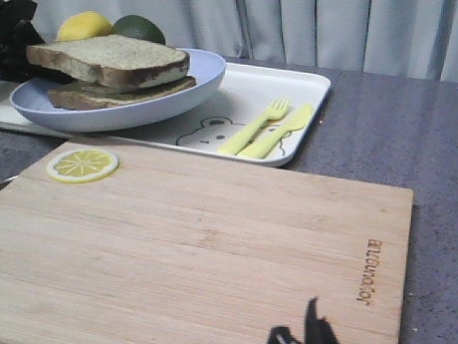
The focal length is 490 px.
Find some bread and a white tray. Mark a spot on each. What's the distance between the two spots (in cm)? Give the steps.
Bread: at (119, 62), depth ≈ 49.4 cm
White tray: at (248, 87), depth ≈ 66.1 cm
Difference in the image plane ≈ 11.6 cm
Depth difference = 66.1 − 49.4 = 16.7 cm
Total distance = √(difference in the image plane² + depth difference²) = √(11.6² + 16.7²) = 20.3 cm
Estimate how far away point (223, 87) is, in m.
0.657
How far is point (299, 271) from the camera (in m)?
0.333
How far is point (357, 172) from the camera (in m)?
0.488
